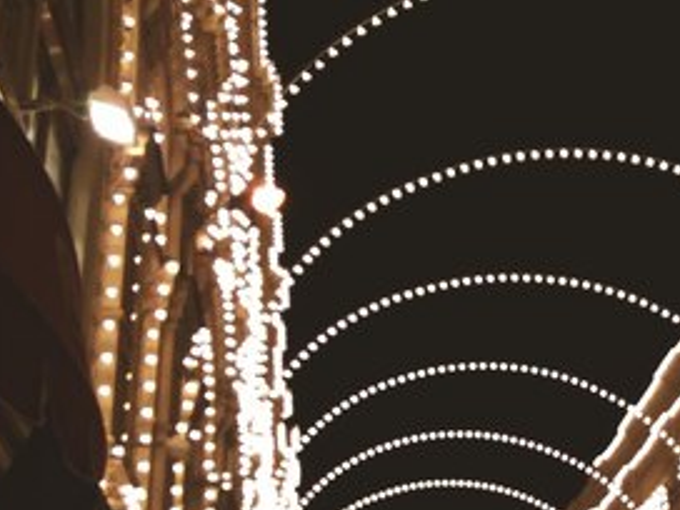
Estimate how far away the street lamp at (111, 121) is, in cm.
682.8
